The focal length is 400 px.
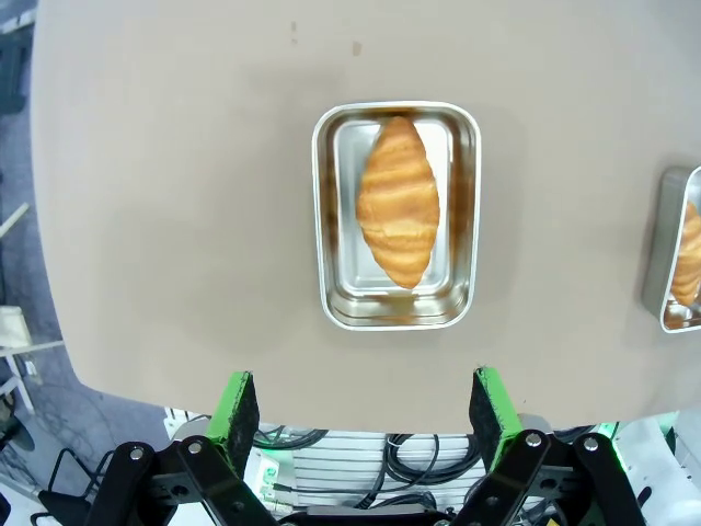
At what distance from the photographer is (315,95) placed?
31.9cm

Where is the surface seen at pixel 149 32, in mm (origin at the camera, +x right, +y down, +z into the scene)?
(-191, -226, 298)

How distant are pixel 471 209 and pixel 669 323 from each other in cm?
28.5

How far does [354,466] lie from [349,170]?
1.784 ft

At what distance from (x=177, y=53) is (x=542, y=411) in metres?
0.565

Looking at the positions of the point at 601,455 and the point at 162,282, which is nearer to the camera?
the point at 601,455

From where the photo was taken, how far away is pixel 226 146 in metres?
0.338

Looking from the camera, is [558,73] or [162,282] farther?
[162,282]

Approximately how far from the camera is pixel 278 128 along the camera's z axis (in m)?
0.331

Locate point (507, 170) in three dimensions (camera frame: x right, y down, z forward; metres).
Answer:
(0.144, -0.089, 0.335)

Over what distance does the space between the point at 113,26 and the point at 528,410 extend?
24.93 inches

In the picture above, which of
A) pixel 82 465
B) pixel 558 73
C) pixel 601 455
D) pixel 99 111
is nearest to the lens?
pixel 601 455

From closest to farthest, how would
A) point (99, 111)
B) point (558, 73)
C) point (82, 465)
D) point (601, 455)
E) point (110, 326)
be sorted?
point (601, 455) → point (558, 73) → point (99, 111) → point (110, 326) → point (82, 465)

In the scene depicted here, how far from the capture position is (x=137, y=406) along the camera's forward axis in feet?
5.190

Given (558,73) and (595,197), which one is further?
(595,197)

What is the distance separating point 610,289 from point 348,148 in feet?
1.041

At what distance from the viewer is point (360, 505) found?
0.666 m

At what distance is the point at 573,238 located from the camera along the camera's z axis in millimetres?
354

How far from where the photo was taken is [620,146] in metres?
0.316

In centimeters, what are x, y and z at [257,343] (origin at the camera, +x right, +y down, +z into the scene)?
(-9.8, 8.0, 41.0)

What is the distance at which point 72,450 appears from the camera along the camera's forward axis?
1810 mm

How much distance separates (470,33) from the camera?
29.2 centimetres

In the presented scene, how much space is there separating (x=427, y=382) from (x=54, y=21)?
592 mm
